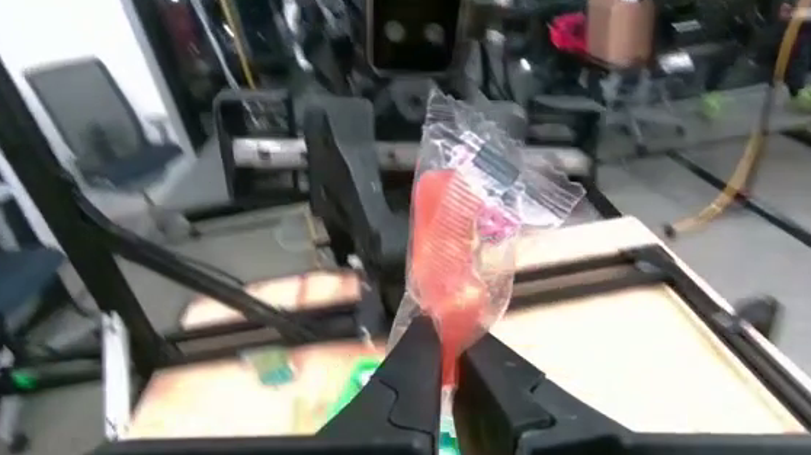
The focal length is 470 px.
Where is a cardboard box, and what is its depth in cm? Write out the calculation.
Location: (611, 26)
Edge pixels: (587, 31), (653, 31)
Size in the image = 653 - 587 = 66 px
Real size: about 30.0 cm
Depth = focal length * real size / size in the image = 470 * 30.0 / 66 = 213.6 cm
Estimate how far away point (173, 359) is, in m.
0.66
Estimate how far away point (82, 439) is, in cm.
169.2
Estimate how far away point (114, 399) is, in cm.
58.6
